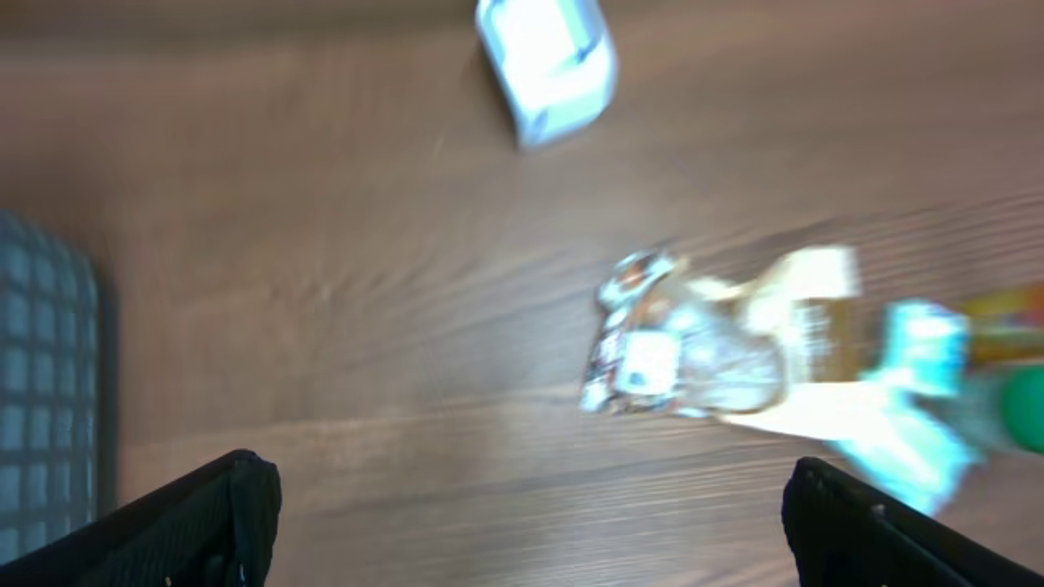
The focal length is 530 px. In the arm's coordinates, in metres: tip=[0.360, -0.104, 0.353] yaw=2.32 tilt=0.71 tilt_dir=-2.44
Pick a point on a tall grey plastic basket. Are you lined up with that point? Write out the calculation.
Tall grey plastic basket: at (49, 282)
Going straight down, the gripper lands at: (501, 442)
Error right in the picture ≈ -0.328 m
Error up in the picture ≈ 0.107 m
Picture right, in the arm's axes = (cos(yaw), sin(yaw)) = (cos(2.32), sin(2.32)) = (-0.681, 0.732)
Picture up, in the arm's axes = (-sin(yaw), cos(yaw)) = (-0.732, -0.681)
Move = error right × picture right + error up × picture up = -0.328 × (-0.681, 0.732) + 0.107 × (-0.732, -0.681) = (0.145, -0.313) m
Target = tip + move = (0.360, -0.104) + (0.145, -0.313) = (0.505, -0.417) m
Length of the move = √(0.145² + (-0.313)²) = 0.345 m
Lined up (within 0.02 m)? 0.345 ≥ 0.02, so no
